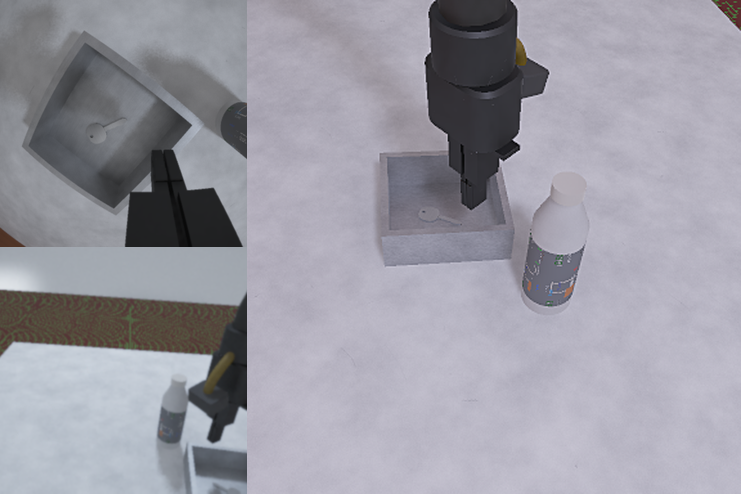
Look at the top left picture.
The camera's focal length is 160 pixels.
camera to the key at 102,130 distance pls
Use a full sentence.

The photo places the key at 102,130 at a depth of 183 millimeters.

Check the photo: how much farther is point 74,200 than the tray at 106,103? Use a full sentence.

How much farther point 74,200 is than the tray at 106,103 from the camera: 47 millimeters.

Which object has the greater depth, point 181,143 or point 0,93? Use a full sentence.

Of point 181,143 and point 0,93, the one sitting further away is point 0,93.

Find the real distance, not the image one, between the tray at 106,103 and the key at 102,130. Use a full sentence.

Measured point to point, the tray at 106,103 and the key at 102,130 are 31 millimeters apart.

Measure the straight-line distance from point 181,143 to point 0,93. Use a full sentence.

Point 0,93 lies at a distance from point 181,143 of about 255 millimeters.

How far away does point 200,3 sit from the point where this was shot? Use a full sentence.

Point 200,3 is at a depth of 136 millimeters.

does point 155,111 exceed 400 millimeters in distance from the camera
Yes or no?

no

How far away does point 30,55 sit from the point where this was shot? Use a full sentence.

Along the camera's viewing axis, point 30,55 is 178 millimeters out.

